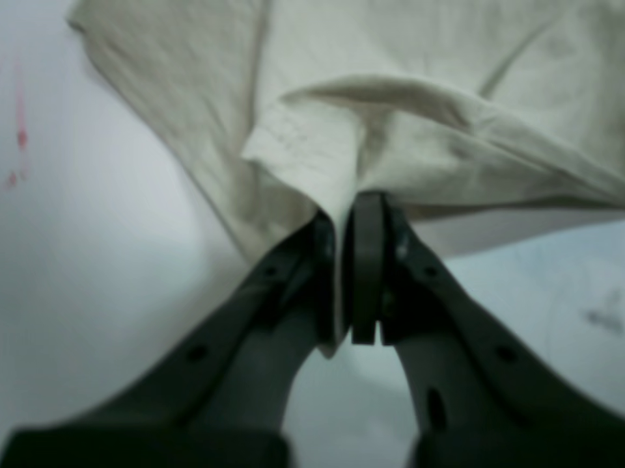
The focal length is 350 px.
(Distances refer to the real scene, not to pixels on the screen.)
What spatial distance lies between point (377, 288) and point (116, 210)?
0.751ft

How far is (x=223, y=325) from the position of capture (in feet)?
0.233

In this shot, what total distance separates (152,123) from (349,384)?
213 millimetres

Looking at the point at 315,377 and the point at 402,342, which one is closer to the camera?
the point at 402,342

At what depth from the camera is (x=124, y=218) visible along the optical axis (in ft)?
0.846

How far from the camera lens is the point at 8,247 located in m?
0.306

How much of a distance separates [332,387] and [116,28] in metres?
0.294

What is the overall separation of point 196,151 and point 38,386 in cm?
19.4

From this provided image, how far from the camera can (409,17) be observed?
17.7cm

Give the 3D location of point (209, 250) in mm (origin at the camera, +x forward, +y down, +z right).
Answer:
(221, 10, -60)

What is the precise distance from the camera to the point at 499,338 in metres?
0.062

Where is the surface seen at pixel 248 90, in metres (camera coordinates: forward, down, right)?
(0.214, -0.084, -0.037)

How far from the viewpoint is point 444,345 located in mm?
70

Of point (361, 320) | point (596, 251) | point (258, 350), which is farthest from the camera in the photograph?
point (596, 251)

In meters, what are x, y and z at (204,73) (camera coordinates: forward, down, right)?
(0.234, -0.101, -0.067)

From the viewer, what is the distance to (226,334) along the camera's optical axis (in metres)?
0.068

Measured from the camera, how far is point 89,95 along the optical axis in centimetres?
30.7

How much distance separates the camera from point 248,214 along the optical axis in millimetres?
198

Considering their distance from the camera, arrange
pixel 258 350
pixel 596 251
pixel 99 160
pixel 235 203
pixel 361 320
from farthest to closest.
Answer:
pixel 99 160, pixel 235 203, pixel 596 251, pixel 361 320, pixel 258 350

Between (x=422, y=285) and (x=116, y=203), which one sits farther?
(x=116, y=203)

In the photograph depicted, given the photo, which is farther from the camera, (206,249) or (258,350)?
(206,249)

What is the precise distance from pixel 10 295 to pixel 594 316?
379 millimetres

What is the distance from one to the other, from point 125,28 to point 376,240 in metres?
0.279
